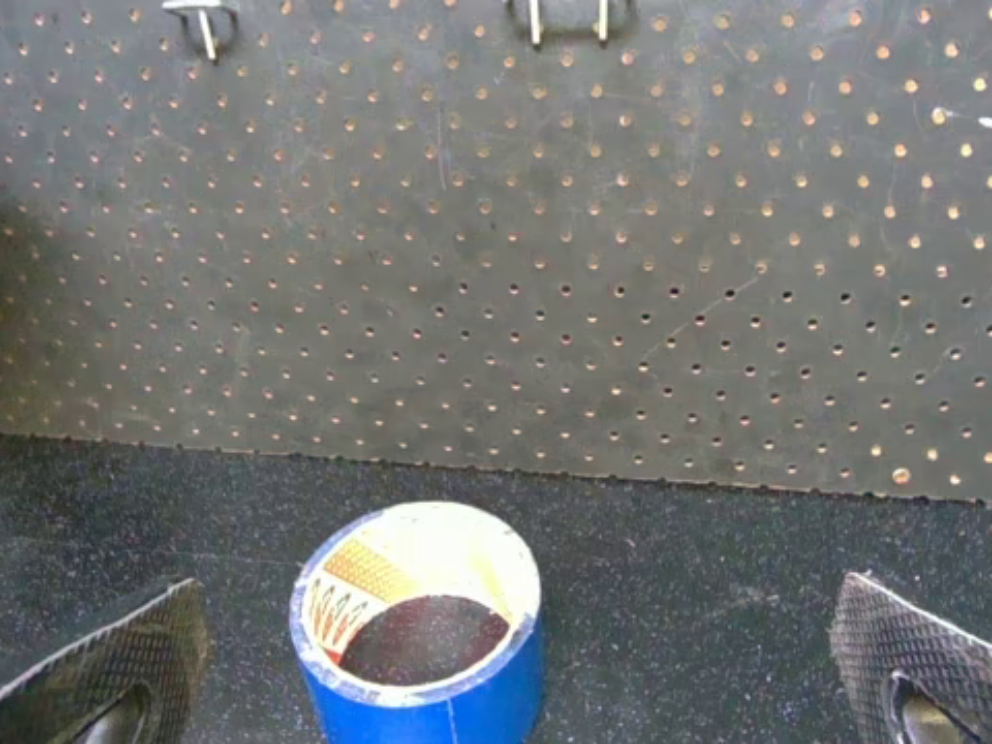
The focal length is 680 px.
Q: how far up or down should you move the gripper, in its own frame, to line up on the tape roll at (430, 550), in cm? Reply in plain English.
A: Shift 12.1 cm down.
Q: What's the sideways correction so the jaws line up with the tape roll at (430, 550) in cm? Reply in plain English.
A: It's 4.0 cm to the left.
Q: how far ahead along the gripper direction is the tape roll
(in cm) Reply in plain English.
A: Still 13.8 cm.
